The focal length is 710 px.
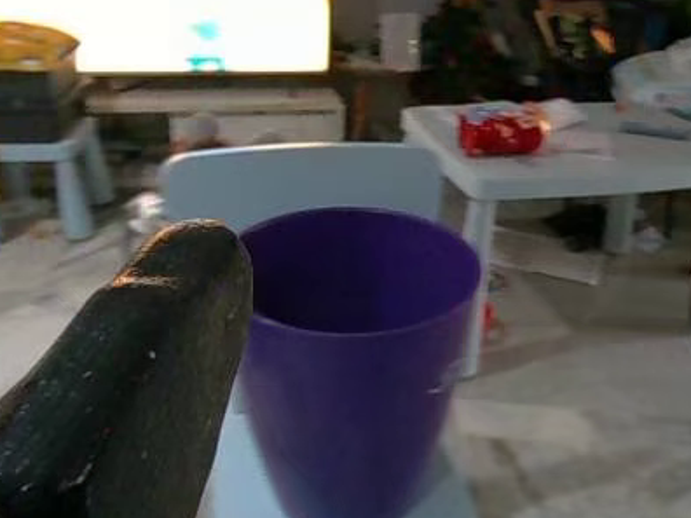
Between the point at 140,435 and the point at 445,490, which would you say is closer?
the point at 140,435

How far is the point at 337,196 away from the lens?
3.056 feet

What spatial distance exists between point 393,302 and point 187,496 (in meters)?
0.795

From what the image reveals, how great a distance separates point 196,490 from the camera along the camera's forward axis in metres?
0.088

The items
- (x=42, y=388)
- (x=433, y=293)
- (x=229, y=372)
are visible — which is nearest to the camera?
(x=42, y=388)

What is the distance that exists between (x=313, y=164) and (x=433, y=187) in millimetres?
168

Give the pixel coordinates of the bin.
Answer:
[355,363]

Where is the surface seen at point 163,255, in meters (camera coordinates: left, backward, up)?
(0.021, -0.085, 0.001)

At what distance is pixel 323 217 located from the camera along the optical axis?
0.846 m

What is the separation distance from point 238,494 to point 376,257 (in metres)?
0.320

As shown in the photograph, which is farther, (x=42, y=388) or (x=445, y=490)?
(x=445, y=490)

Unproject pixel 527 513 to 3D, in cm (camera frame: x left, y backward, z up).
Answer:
(-30.3, -118.0, -42.1)

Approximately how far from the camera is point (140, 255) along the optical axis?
87 millimetres

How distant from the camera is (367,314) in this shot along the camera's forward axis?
891mm

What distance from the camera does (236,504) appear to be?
86.0cm

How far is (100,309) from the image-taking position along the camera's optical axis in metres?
0.076

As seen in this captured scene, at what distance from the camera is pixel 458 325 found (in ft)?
2.380

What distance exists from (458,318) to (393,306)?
0.544 feet
